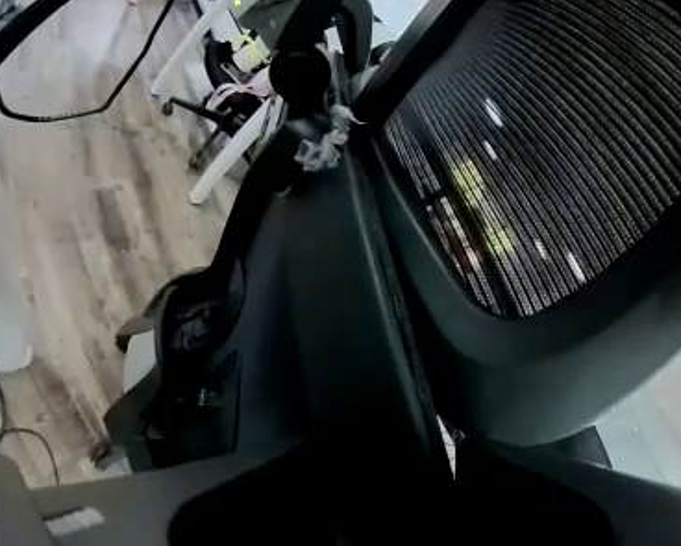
(1) Q: distance between the spot at (191, 200) and the spot at (226, 195)?
[1] 1.55m
[2] 0.86m
[3] 0.47m
[4] 0.26m
Solution: 4
(2) Compute the depth of the spot at (226, 195) in camera coordinates.
[1] 0.81m
[2] 1.57m
Solution: 2
(3) Please compute the straight-line distance between the spot at (187, 235) and the spot at (178, 226).
[1] 0.03m
[2] 0.06m
Solution: 2
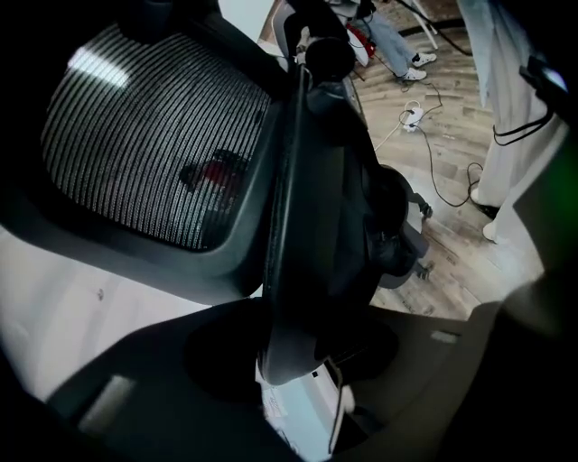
(4) Compute the depth of the spot at (373, 140) in camera coordinates.
[1] 1.03m
[2] 2.01m
Solution: 1
